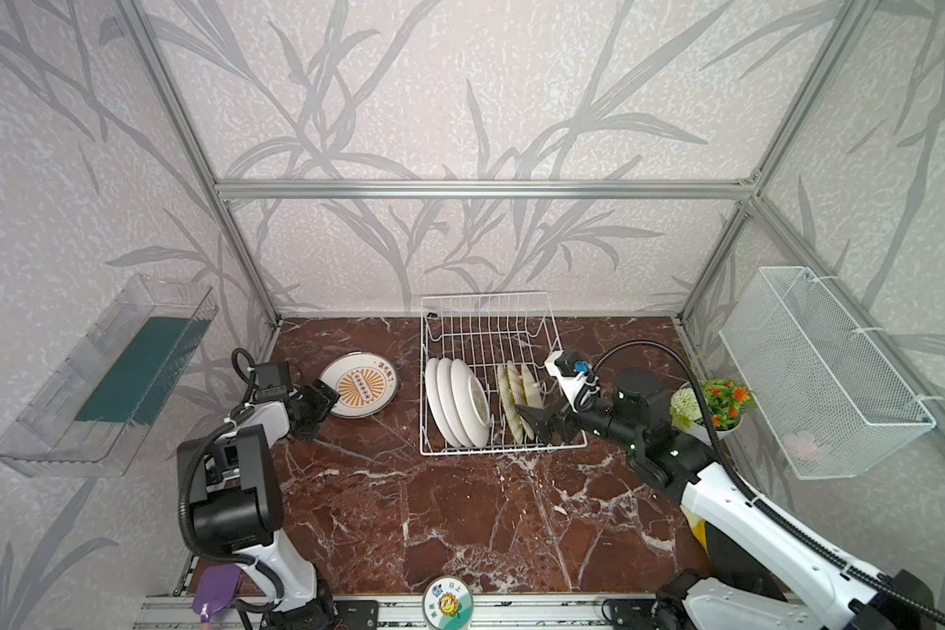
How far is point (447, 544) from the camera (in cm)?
84.5
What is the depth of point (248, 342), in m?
1.164
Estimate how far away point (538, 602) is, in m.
0.786
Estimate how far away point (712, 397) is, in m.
0.874
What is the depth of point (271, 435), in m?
0.624
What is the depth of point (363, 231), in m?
1.069
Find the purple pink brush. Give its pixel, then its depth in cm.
(219, 583), 79.9 cm
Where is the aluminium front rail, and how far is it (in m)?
(149, 620), 0.765 m
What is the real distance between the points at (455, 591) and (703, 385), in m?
0.633
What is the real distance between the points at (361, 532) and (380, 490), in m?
0.089
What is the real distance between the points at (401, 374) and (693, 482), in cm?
73.5
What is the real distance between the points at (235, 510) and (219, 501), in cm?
2.4
